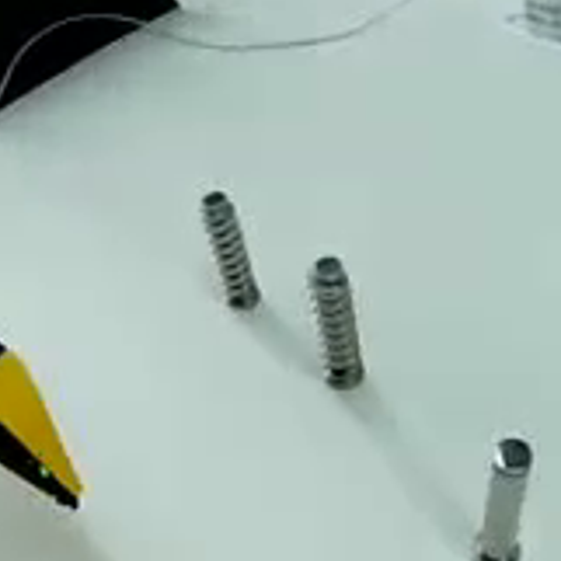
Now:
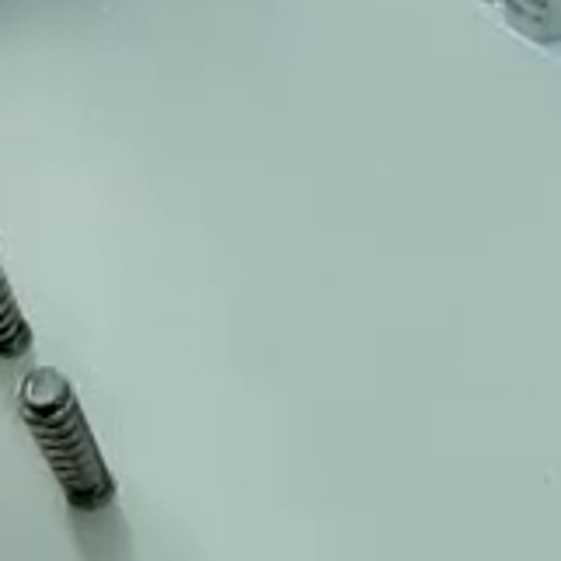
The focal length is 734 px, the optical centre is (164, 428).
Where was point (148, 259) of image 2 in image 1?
[323, 234]
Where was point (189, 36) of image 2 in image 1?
[290, 85]
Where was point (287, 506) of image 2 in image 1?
[486, 364]
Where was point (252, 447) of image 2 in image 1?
[447, 333]
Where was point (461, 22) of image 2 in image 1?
[494, 41]
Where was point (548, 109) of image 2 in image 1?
out of view
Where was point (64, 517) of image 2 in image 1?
[321, 403]
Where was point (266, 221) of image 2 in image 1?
[403, 195]
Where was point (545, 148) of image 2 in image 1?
out of view
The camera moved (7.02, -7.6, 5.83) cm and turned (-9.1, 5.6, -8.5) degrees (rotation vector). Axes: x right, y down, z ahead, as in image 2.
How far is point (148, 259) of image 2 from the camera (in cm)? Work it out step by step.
Match in image 1: (323, 234)
Lens distortion: too large to triangulate
Estimated depth ≈ 28.3 cm
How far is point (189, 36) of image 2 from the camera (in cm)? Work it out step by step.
Match in image 1: (290, 85)
Lens distortion: too large to triangulate
Estimated depth ≈ 37.5 cm
